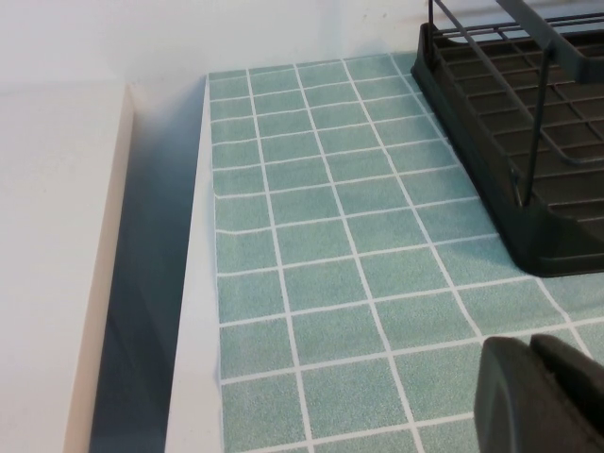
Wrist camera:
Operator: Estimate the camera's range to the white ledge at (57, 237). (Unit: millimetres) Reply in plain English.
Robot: I'd say 430 mm.
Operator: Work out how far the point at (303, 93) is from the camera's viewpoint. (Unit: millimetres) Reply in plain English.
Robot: The depth is 579 mm.
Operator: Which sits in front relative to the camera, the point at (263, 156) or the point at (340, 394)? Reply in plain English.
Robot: That's the point at (340, 394).
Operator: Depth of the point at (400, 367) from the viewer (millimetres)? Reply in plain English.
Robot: Maybe 322 mm.
